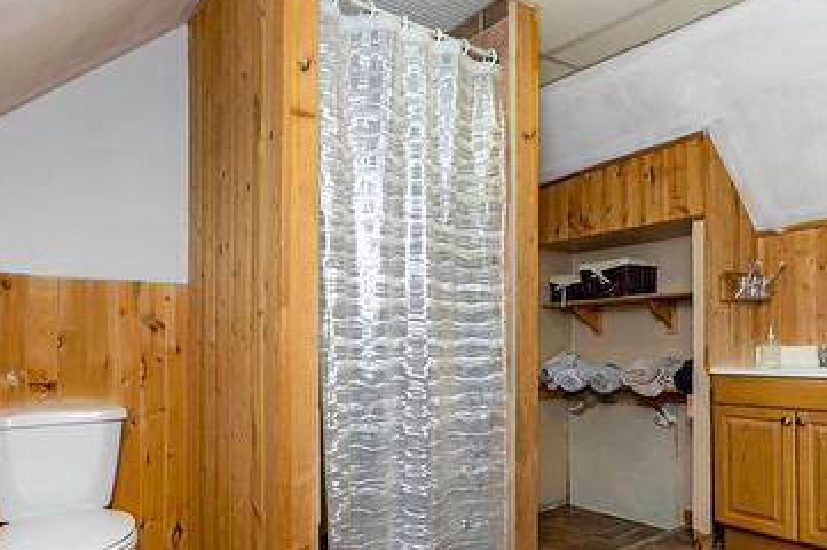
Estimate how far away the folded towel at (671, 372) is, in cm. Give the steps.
Edge pixels: (681, 354), (668, 389)
Physical span ≈ 18.3 cm
Span in pixels = √((681 − 668)² + (389 − 354)²) = 37 px
Focal length ≈ 590 px
Depth = focal length × physical span / span in pixels = 590 × 18.3 / 37 = 291.8 cm
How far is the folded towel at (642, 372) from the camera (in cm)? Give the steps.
Edge pixels: (621, 372), (657, 372)
Physical span ≈ 18.9 cm
Span in pixels = 657 − 621 = 36 px
Depth = focal length × physical span / span in pixels = 590 × 18.9 / 36 = 309.8 cm
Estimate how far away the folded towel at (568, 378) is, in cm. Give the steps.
Edge pixels: (553, 380), (588, 380)
Physical span ≈ 19.4 cm
Span in pixels = 588 − 553 = 35 px
Depth = focal length × physical span / span in pixels = 590 × 19.4 / 35 = 327.0 cm
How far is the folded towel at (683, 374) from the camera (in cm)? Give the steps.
Edge pixels: (686, 359), (685, 395)
Physical span ≈ 17.3 cm
Span in pixels = √((686 − 685)² + (395 − 359)²) = 36 px
Depth = focal length × physical span / span in pixels = 590 × 17.3 / 36 = 283.5 cm
